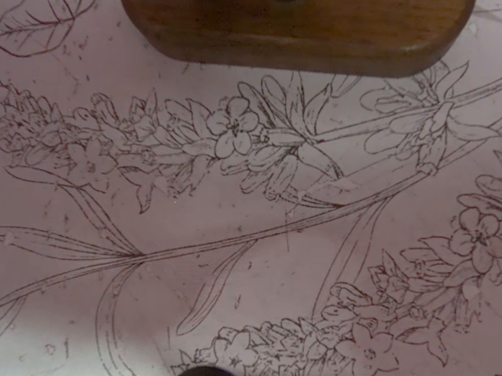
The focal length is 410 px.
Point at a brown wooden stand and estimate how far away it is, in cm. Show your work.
Location: (359, 27)
Opposite edges: (128, 15), (458, 33)
Size in pixels = √((458 - 128)² + (33 - 15)²) = 330 px
Physical size ≈ 11.7 cm
Depth = focal length × physical size / size in pixels = 410 × 11.7 / 330 = 14.5 cm
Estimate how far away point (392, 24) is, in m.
0.14
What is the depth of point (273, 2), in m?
0.14
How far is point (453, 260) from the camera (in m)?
0.15
